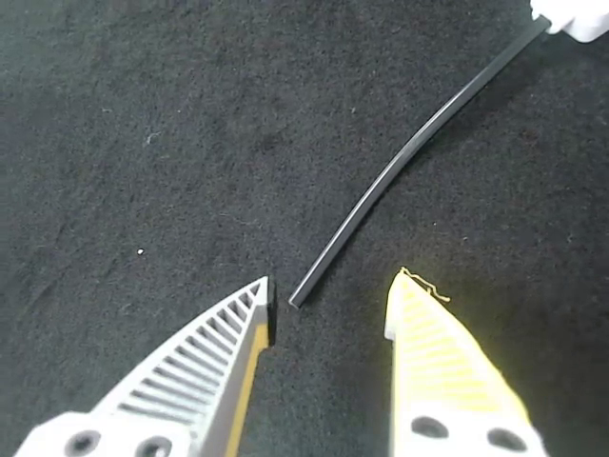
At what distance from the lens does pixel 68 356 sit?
0.18 metres

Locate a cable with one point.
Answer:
(396, 166)

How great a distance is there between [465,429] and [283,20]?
0.588ft

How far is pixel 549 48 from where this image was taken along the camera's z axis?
0.15 m

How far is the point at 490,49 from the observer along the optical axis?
16.2 cm

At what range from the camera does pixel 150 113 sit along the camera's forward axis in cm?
20.2

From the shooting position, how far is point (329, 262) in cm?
15.7

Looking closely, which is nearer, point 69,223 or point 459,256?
point 459,256

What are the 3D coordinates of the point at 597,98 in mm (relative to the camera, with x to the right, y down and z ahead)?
(100, -44, 146)

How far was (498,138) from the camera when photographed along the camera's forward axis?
15.2cm

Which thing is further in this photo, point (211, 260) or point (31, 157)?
point (31, 157)

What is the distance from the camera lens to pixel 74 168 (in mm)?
205

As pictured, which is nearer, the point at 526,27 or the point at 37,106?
the point at 526,27

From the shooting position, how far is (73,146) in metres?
0.21

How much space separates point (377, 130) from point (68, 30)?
18.6cm

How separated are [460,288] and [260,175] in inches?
3.44

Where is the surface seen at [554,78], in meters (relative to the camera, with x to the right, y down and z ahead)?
(0.089, -0.053, 0.152)

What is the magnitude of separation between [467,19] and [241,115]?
9.8 cm
